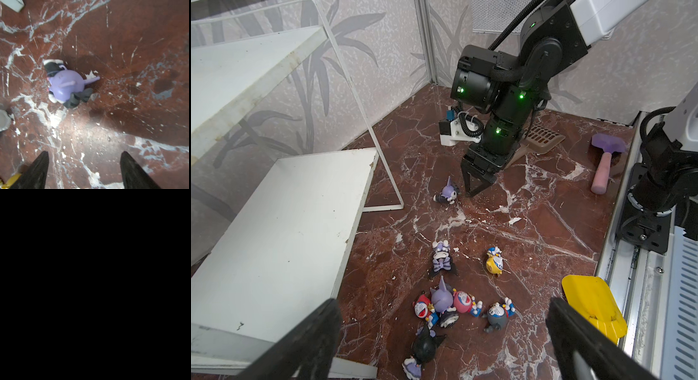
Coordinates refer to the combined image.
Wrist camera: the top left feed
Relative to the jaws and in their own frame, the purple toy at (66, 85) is one inch to the left, two inches up and one inch forward.
